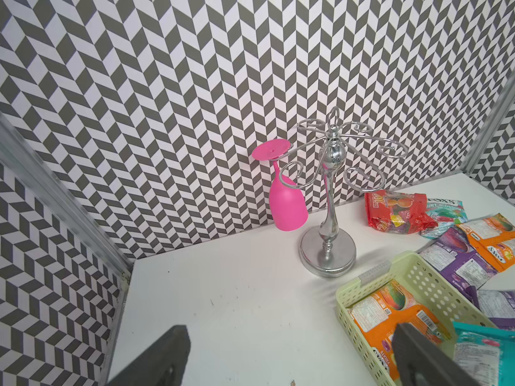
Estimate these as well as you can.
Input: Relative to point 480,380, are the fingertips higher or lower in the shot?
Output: higher
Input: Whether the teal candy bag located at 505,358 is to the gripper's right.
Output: yes
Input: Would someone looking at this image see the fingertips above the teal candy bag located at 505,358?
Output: yes
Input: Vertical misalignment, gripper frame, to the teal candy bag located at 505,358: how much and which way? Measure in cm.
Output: down 24.1cm
